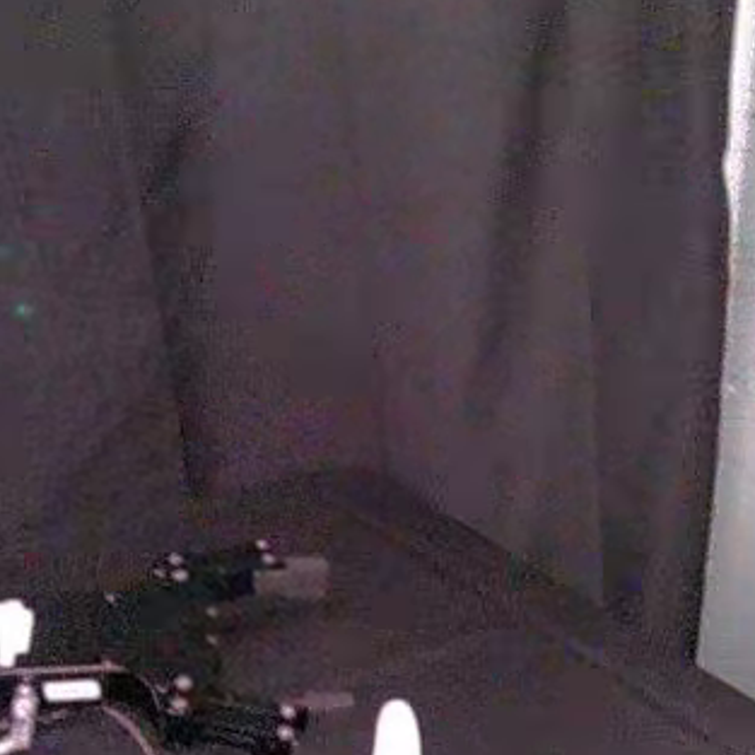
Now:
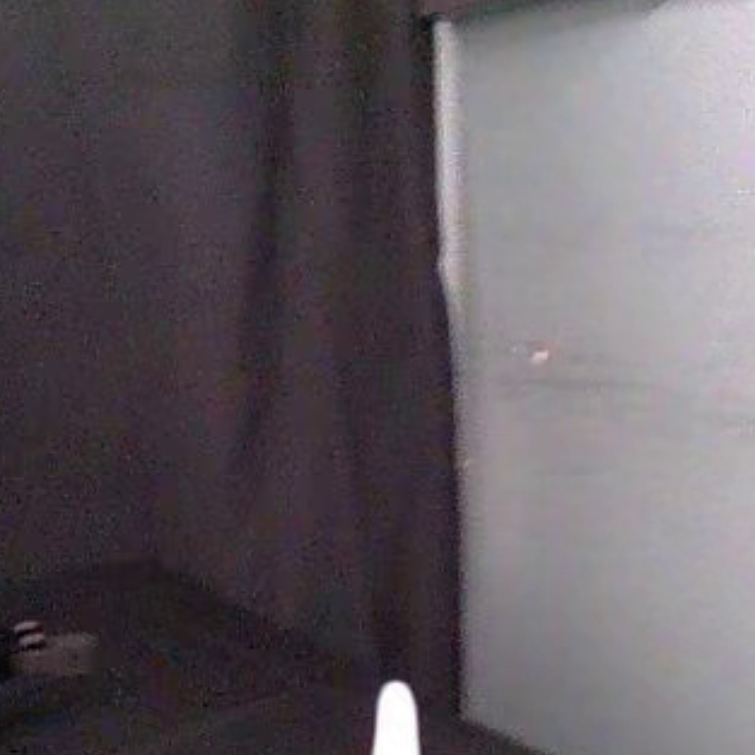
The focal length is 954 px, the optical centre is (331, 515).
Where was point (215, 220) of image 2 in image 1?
[474, 109]
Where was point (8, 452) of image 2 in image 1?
[248, 350]
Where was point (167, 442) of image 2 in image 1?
[406, 347]
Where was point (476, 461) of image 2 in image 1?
[741, 385]
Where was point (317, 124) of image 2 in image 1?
out of view
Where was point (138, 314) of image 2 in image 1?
[386, 211]
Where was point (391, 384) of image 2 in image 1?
[653, 295]
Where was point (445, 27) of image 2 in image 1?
out of view
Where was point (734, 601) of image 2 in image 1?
out of view
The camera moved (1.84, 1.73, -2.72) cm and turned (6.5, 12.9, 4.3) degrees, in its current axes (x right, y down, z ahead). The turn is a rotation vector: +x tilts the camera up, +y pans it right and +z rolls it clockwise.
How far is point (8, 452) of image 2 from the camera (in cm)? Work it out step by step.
Same point in image 1: (248, 350)
Lens distortion: small
Corrected for the turn = (248, 350) rotated by (-6.5, -12.9, -4.3) degrees = (17, 470)
Disparity in y = 470 − 452 = 18 px
Pixels from centre = 470 − 515 = -45 px
Depth = (focal length × move down − pixels from centre × move ahead) ÷ disparity = (954 × 1.73 − (-45) × (-2.72)) ÷ 18 = (1650.42 − 122.4) ÷ 18 = 1528.02 ÷ 18 = 84.9 cm
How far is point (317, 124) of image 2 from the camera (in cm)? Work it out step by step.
Same point in image 1: out of view, so can't triangulate
Depth ≈ 85.5 cm
